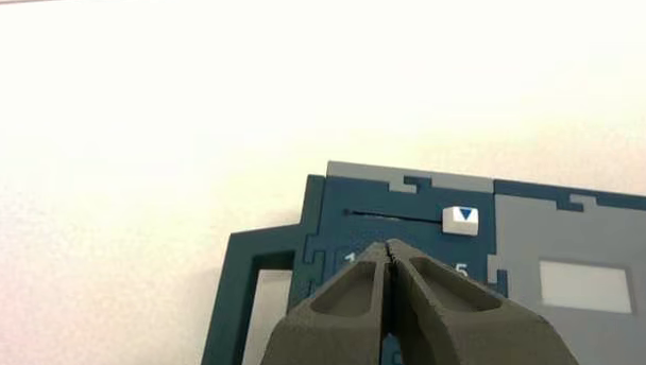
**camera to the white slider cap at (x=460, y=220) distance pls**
240 mm

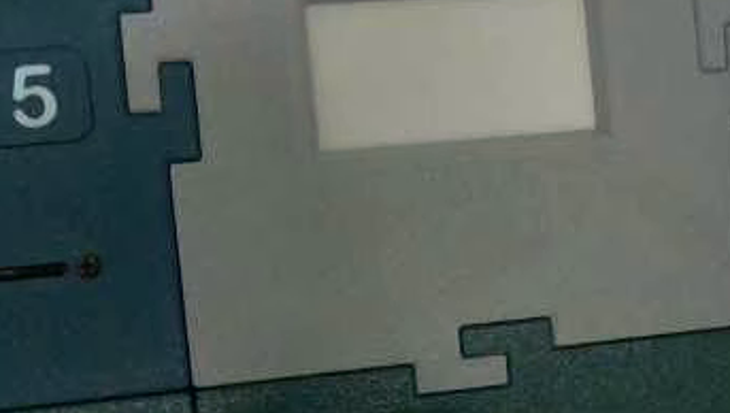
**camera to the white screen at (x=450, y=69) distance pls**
160 mm

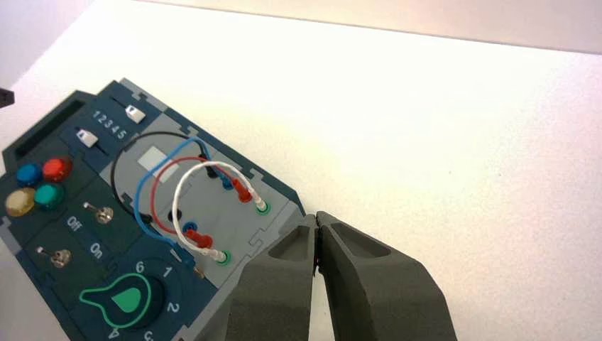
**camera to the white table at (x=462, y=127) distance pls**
382 mm

